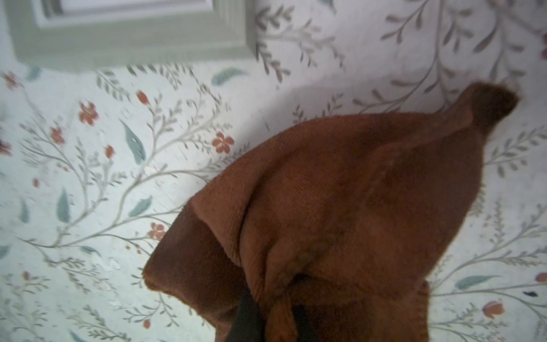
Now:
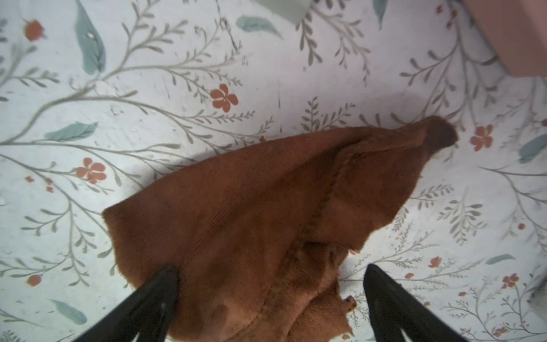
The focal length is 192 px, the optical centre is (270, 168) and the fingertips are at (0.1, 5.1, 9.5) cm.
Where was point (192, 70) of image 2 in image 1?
[195, 133]
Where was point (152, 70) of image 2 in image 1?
[171, 145]
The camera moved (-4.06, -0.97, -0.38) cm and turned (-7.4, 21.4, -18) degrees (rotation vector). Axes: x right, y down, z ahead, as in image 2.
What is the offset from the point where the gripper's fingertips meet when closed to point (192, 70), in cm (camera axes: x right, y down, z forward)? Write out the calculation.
Same point in image 1: (195, 133)
Lens distortion: small
Corrected for the turn = (195, 133) rotated by (7.4, -21.4, 18) degrees = (113, 52)
Disparity in x = 113 - 192 = -79 px
Pixels from centre = 113 - 270 = -157 px
Depth = (focal length * move right - pixels from centre * move ahead) / disparity = (192 * (-4.06) - (-157) * (-0.38)) / (-79) = (-779.52 - 59.66) / (-79) = -839.18 / (-79) = 10.6 cm
Right of the camera ≈ -4.3 cm
Down from the camera ≈ -5.0 cm
Offset = (right, down, depth) - fingertips = (-4.3, -5.0, 10.6) - (0.1, 5.1, 9.5) = (-4.4, -10.1, 1.1) cm
Between the fingers? no
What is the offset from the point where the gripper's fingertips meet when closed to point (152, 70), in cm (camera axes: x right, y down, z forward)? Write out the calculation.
Same point in image 1: (171, 145)
Lens distortion: small
Corrected for the turn = (171, 145) rotated by (7.4, -21.4, 18) degrees = (69, 52)
Disparity in x = 69 - 152 = -83 px
Pixels from centre = 69 - 270 = -201 px
Depth = (focal length * move right - pixels from centre * move ahead) / disparity = (192 * (-4.06) - (-201) * (-0.38)) / (-83) = (-779.52 - 76.38) / (-83) = -855.9 / (-83) = 10.3 cm
Right of the camera ≈ -6.3 cm
Down from the camera ≈ -4.9 cm
Offset = (right, down, depth) - fingertips = (-6.3, -4.9, 10.3) - (0.1, 5.1, 9.5) = (-6.4, -10.0, 0.8) cm
Between the fingers? no
